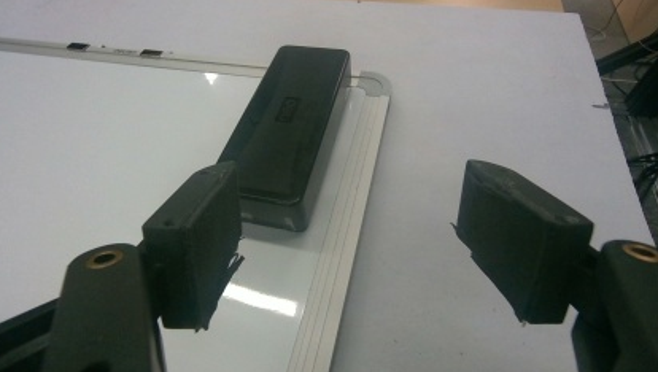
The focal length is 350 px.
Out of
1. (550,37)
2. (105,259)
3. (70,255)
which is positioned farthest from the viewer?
(550,37)

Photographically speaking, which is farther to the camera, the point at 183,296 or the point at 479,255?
the point at 479,255

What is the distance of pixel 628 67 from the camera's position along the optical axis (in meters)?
1.32

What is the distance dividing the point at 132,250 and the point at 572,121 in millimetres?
267

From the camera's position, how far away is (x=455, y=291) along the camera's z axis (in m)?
0.17

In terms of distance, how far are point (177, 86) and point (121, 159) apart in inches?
2.92

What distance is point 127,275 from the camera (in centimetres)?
6.2

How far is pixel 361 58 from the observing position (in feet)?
0.94

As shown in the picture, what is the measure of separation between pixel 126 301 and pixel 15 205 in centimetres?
21.7

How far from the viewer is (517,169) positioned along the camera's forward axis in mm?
210

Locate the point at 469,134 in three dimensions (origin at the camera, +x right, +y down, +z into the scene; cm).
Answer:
(9.3, -3.4, 22.9)

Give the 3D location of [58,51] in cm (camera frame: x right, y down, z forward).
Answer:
(-23.9, -11.8, 30.0)

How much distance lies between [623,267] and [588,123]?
21.6cm

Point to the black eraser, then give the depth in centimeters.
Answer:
(286,132), 18.7 centimeters

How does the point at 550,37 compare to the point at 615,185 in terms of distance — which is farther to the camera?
the point at 550,37

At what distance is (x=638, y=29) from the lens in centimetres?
131.9

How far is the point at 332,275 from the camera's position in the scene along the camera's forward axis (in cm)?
16.8

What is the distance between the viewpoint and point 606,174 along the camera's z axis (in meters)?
0.21
